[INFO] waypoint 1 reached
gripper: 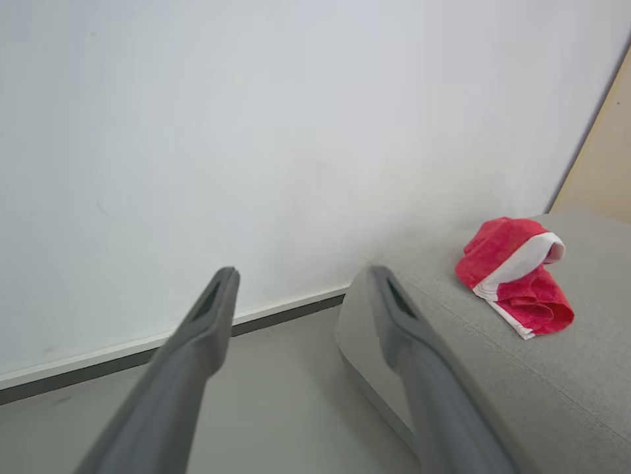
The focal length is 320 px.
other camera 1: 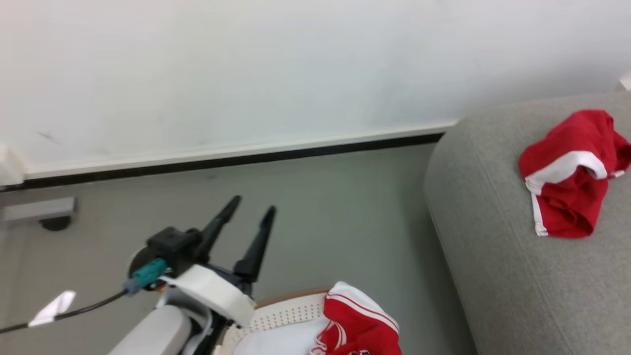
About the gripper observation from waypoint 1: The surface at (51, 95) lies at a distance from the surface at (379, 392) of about 71.1cm.
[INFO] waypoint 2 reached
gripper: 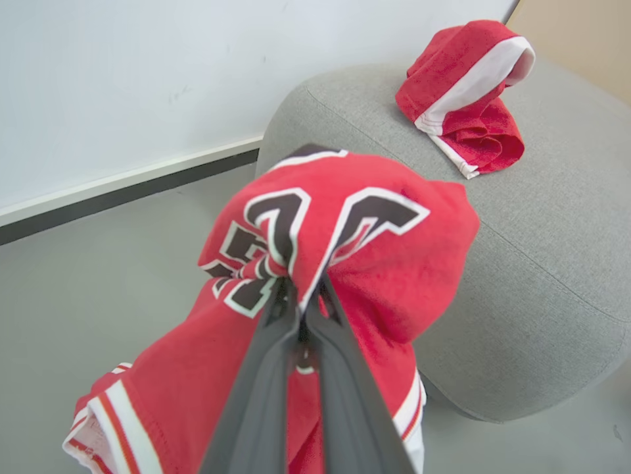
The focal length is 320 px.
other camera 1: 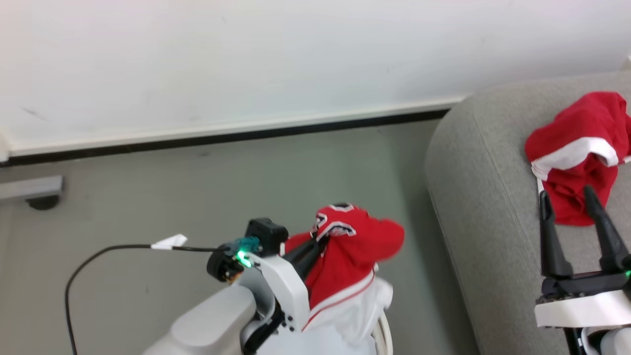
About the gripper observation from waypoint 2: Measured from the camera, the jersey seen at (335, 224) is 9.0cm away.
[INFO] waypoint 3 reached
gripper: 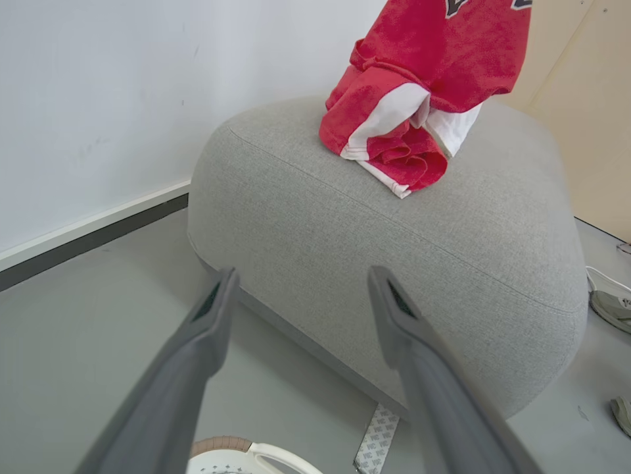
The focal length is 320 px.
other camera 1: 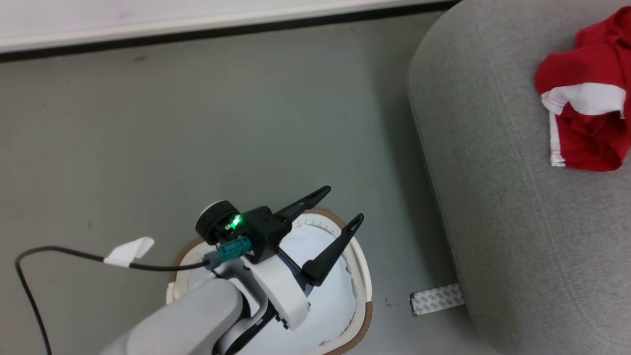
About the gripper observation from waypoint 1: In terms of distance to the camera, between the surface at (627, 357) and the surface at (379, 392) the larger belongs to the surface at (379, 392).
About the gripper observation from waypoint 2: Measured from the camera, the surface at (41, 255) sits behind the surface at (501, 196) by 13.1cm.
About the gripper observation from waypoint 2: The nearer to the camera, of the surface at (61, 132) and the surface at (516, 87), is the surface at (61, 132).
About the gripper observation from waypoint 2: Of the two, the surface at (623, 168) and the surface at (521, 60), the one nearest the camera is the surface at (521, 60).
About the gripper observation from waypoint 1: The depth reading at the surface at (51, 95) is 41.0cm.
